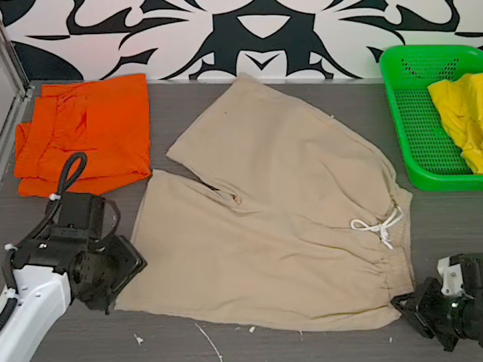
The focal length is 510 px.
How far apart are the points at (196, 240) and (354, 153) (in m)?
0.395
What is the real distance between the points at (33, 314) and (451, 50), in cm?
104.9
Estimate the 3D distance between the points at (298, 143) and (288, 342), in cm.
42.6
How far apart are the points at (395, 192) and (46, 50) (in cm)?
86.5
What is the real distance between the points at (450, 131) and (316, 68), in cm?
34.6
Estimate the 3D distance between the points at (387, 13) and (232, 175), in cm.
51.2
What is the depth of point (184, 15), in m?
1.166
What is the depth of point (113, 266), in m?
0.751
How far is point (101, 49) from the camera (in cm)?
121.3
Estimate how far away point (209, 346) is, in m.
0.849
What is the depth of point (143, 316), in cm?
88.1
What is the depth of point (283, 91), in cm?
123.7
